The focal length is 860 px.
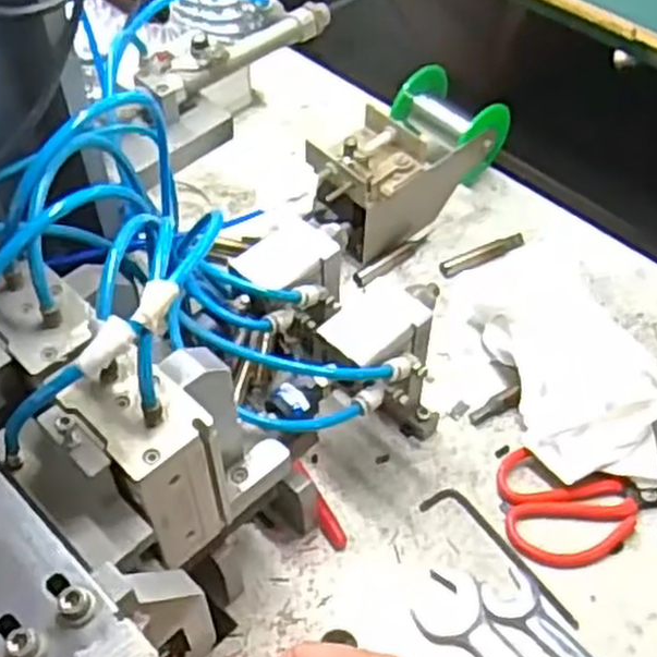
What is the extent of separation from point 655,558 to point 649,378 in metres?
0.110

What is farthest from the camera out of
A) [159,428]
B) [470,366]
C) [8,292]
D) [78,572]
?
[470,366]

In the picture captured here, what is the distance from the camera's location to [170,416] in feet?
1.190

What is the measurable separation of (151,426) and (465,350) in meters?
0.304

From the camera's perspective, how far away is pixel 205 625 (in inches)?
14.77

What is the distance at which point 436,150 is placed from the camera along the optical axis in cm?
68.9

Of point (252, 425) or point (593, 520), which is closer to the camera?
point (252, 425)

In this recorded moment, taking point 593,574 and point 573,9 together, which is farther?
point 573,9

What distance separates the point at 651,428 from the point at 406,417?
15.7 cm

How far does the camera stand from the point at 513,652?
482mm

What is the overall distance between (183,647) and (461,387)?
29.5cm

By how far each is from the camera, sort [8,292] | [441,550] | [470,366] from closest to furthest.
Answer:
[8,292]
[441,550]
[470,366]

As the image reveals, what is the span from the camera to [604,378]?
0.553 m

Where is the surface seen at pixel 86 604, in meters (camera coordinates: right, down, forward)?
(-0.081, 0.093, 0.286)

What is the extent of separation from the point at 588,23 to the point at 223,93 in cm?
30.9

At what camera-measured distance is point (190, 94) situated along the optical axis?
1.963ft

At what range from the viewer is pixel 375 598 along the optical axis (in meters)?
0.506

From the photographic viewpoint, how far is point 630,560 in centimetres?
51.6

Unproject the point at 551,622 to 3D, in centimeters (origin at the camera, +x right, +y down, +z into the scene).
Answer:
(12.8, 16.9, 49.3)

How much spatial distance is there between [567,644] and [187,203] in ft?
1.450

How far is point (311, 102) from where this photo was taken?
794mm

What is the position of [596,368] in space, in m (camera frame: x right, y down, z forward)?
(0.174, 0.026, 0.559)

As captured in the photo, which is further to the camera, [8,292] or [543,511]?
[543,511]
